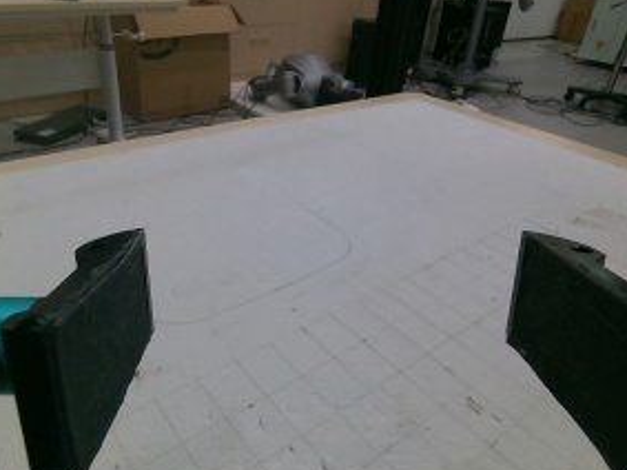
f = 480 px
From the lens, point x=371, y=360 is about two hundred twenty-nine millimetres away.
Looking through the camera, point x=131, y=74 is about two thousand two hundred thirty-seven millimetres away.
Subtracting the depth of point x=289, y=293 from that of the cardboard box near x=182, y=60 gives two thousand forty-nine millimetres.
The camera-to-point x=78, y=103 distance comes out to two thousand two hundred forty-nine millimetres.
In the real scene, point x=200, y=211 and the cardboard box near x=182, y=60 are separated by two thousand two hundred twenty-three millimetres, point to point.
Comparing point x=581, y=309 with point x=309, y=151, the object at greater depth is point x=309, y=151.
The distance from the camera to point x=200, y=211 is three hundred thirty-four millimetres.
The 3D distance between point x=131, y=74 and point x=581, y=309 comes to two thousand four hundred sixty-six millimetres.
